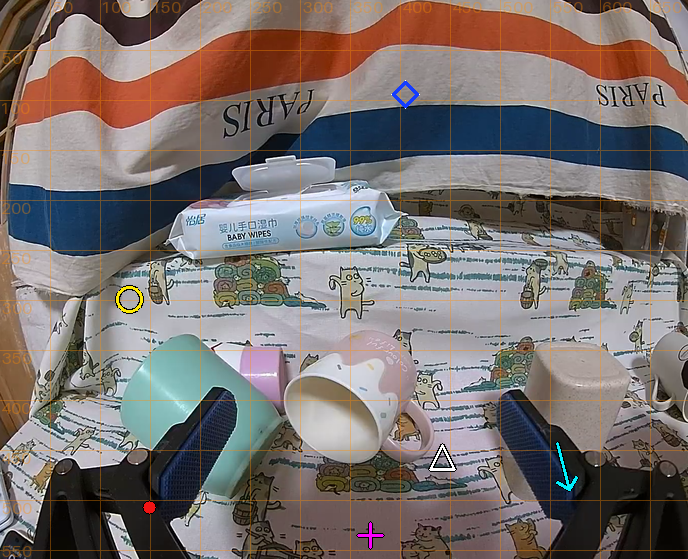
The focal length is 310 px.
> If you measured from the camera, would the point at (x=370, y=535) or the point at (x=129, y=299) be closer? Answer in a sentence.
The point at (x=370, y=535) sits closer.
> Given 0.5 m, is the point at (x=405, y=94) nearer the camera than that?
yes
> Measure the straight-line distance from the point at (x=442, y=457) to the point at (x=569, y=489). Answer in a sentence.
That's roughly 0.190 m.
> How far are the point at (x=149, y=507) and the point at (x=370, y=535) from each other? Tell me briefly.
roughly 0.160 m
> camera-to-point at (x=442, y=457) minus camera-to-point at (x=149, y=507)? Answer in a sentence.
That's about 0.167 m.
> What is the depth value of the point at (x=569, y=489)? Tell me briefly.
0.048 m from the camera.
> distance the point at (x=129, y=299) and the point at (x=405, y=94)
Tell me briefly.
Close to 0.382 m.
